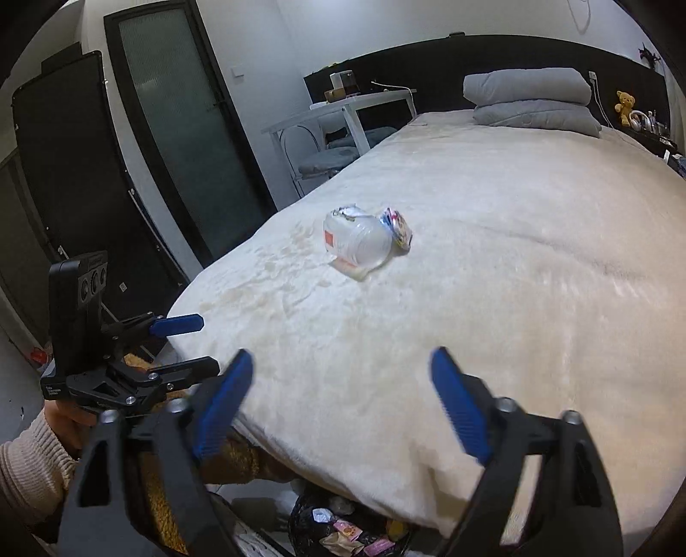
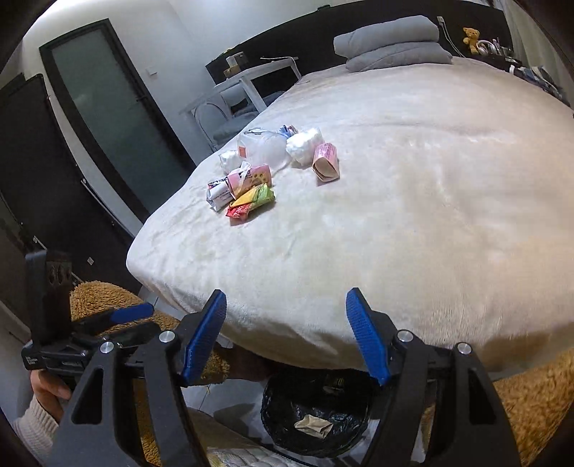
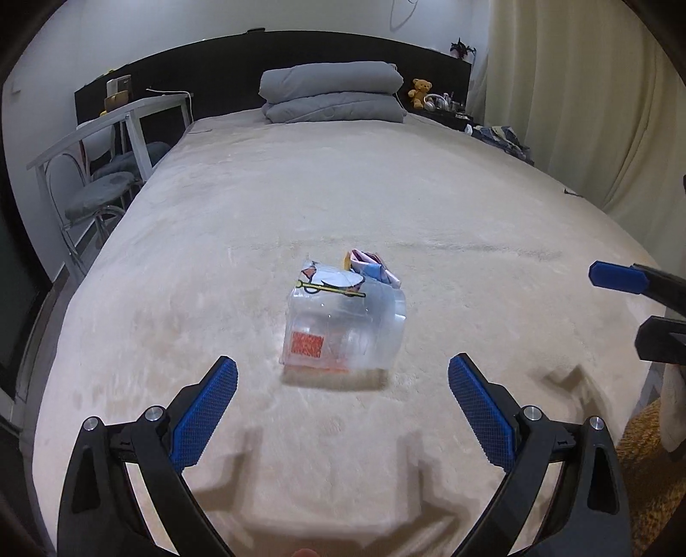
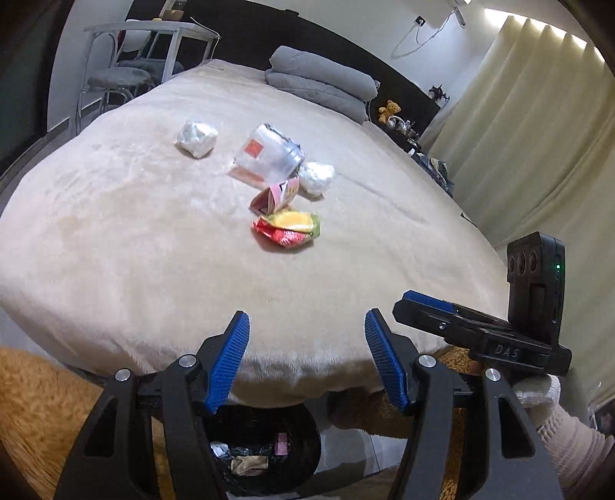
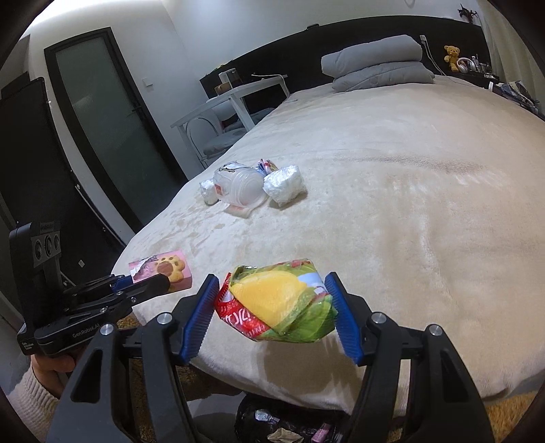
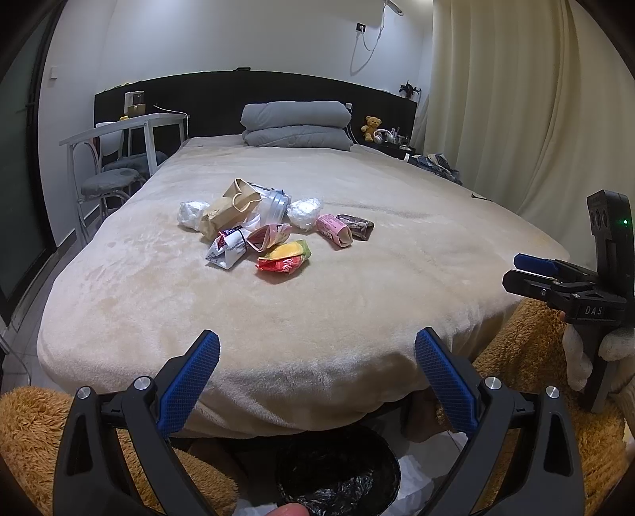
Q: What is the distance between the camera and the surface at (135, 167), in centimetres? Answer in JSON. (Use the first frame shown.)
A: {"estimate_cm": 98.6}
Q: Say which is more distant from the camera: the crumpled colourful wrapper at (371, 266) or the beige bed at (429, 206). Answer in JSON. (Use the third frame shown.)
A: {"estimate": "beige bed"}
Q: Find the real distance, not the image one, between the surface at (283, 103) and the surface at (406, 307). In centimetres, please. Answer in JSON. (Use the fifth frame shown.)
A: {"estimate_cm": 153.9}
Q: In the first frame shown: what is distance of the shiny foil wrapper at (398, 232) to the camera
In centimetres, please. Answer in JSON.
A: {"estimate_cm": 32.5}
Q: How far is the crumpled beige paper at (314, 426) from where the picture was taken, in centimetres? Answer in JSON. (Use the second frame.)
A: {"estimate_cm": 39.5}
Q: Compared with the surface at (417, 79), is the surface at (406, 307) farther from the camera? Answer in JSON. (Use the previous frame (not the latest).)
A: {"estimate": false}
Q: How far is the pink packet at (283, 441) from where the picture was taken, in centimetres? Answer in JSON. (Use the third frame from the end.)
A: {"estimate_cm": 45.3}
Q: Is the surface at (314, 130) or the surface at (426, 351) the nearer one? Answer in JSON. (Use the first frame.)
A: {"estimate": "surface at (426, 351)"}
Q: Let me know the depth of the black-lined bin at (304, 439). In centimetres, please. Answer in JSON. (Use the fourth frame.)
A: {"estimate_cm": 42.8}
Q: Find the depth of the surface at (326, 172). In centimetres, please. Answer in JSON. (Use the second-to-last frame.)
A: {"estimate_cm": 32.9}
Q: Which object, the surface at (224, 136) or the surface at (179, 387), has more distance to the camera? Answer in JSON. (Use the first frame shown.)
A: {"estimate": "surface at (224, 136)"}
